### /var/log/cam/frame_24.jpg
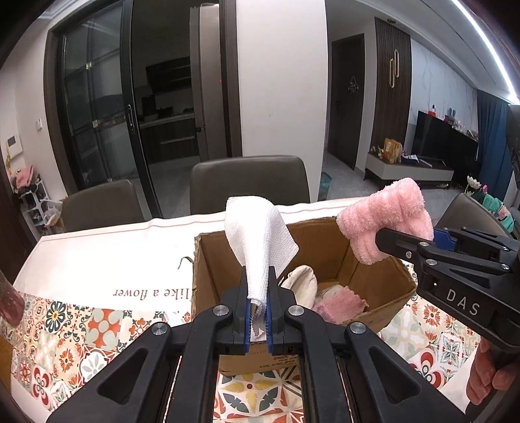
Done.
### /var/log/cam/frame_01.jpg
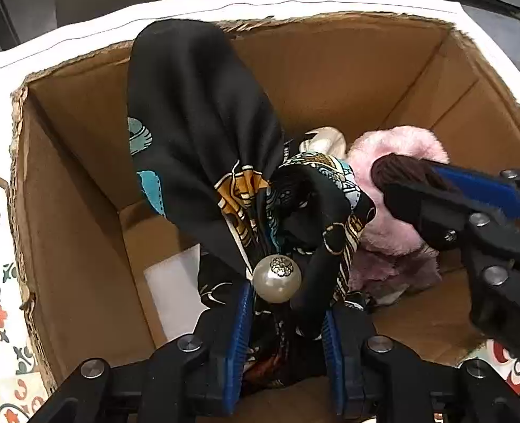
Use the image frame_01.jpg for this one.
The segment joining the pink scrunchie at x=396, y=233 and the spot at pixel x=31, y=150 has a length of 7.1 in.
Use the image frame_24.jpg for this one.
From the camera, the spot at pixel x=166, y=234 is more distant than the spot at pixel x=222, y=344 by 16.4 in.
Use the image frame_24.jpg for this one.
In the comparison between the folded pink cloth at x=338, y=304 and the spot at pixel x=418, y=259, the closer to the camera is the spot at pixel x=418, y=259.
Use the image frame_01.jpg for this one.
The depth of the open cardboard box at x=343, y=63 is 6.6 in.
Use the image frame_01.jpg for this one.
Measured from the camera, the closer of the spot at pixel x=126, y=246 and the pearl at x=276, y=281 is the pearl at x=276, y=281.
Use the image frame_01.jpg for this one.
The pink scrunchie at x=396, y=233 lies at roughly 6.7 in from the camera.
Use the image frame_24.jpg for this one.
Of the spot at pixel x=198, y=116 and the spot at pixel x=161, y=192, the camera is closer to the spot at pixel x=198, y=116.
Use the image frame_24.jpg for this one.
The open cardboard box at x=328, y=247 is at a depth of 11.6 in.
